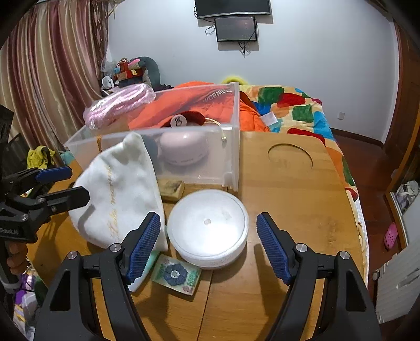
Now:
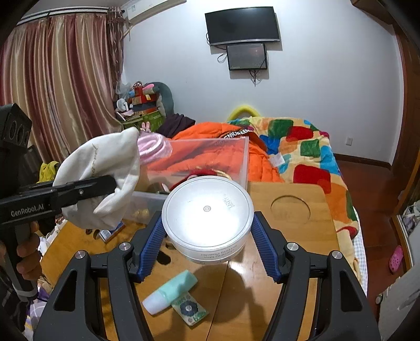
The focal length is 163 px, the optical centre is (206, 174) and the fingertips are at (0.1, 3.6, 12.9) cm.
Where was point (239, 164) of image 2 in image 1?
[229, 115]
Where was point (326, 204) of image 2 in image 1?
[328, 155]
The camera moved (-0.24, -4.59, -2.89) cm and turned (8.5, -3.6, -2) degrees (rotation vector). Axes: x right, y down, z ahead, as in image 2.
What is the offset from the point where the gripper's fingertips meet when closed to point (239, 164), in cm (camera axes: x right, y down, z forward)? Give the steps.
In image 1: (229, 115)
Lens distortion: too large to triangulate
Depth by eye ≈ 30.6 cm
Right of the camera = (x - centre x) × depth / focal length = (239 - 206) × 30.6 / 163 = 6.2 cm
Down from the camera = (y - centre y) × depth / focal length = (164 - 174) × 30.6 / 163 = -1.9 cm
Offset = (right, down, depth) - fingertips = (6.2, -1.9, 30.6) - (0.1, 3.6, 12.9) = (6.1, -5.5, 17.7) cm
Would closing now pinch that exact spot? no
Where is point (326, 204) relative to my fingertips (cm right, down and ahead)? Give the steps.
In image 1: (328, 155)
Lens distortion: too large to triangulate
Depth by eye ≈ 22.1 cm
Right of the camera ≈ 20.7 cm
Down from the camera ≈ 5.3 cm
Offset = (right, down, depth) - fingertips = (20.7, 5.3, 22.1) - (0.1, 3.6, 12.9) = (20.6, 1.7, 9.2) cm
Would closing now pinch that exact spot? no
